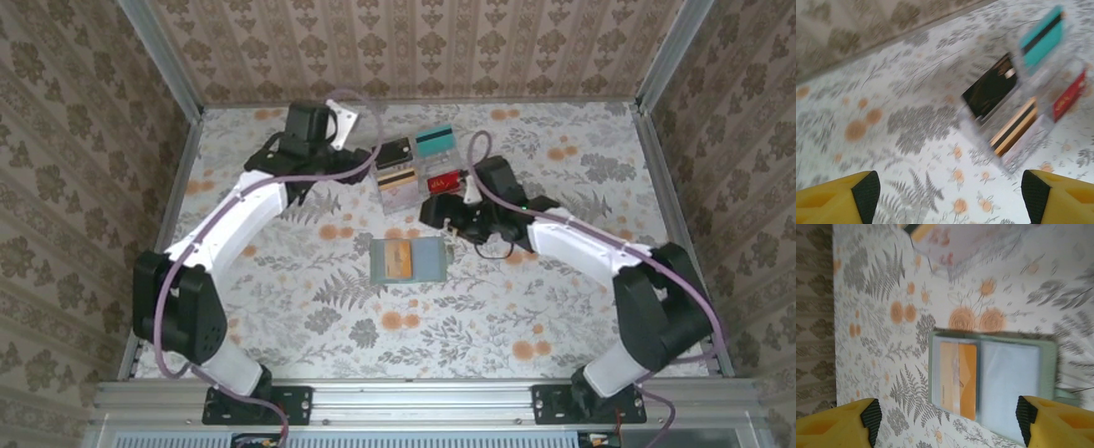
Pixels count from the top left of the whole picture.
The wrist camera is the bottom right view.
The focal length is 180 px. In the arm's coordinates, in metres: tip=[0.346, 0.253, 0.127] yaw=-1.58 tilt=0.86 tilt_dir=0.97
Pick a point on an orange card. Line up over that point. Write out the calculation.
Orange card: at (956, 378)
Spot straight below the gripper: (1024, 373)
Gap right in the picture: about -0.077 m
Gap up in the picture: about -0.014 m
Picture right, in the arm's axes = (cos(yaw), sin(yaw)) = (cos(-1.58), sin(-1.58)) = (-0.009, -1.000)
Picture up, in the arm's axes = (-sin(yaw), cos(yaw)) = (1.000, -0.009)
Move = gap right * picture right + gap up * picture up = -0.077 * (-0.009, -1.000) + (-0.014) * (1.000, -0.009) = (-0.013, 0.077) m
New position = tip + move = (0.346, 0.253) + (-0.013, 0.077) = (0.333, 0.330) m
Length of the move = sqrt((-0.013)^2 + 0.077^2) = 0.078 m
Lined up already (within 0.02 m)? 0.078 >= 0.02, so no
